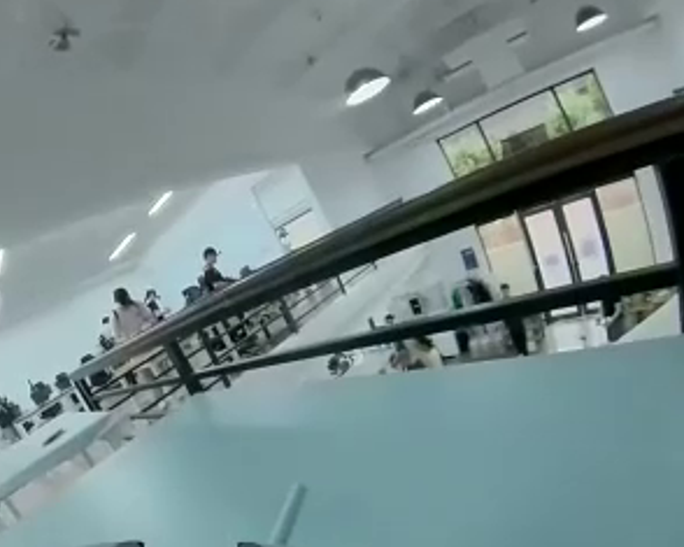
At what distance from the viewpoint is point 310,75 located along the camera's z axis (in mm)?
5446

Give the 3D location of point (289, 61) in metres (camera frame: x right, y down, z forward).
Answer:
(-0.515, -2.975, 4.902)

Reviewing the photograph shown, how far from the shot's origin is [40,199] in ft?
7.114

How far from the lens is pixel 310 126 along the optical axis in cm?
580.2

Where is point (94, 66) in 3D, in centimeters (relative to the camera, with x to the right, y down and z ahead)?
(-214.5, -224.1, 281.7)

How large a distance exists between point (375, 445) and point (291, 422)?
0.742 ft

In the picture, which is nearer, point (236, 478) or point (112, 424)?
point (236, 478)

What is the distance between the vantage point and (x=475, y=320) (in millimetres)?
717

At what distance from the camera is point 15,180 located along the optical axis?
6.563 feet

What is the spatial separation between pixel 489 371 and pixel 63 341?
251.82 inches

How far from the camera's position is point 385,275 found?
6.565 metres

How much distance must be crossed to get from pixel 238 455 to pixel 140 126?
360.8cm

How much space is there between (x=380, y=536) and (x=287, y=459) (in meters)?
0.249

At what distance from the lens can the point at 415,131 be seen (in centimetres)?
742.2

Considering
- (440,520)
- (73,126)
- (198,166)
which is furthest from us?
(198,166)

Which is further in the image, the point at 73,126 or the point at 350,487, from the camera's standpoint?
the point at 73,126

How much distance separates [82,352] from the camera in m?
4.842

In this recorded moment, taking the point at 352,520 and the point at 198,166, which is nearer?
the point at 352,520

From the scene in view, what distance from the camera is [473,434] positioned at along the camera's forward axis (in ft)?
1.455

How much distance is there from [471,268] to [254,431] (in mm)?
8210

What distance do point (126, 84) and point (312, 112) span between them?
3.316 m

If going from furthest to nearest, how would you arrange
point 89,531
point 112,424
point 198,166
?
point 198,166 > point 112,424 > point 89,531

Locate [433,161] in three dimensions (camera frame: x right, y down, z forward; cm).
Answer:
(182.9, -215.8, 743.7)
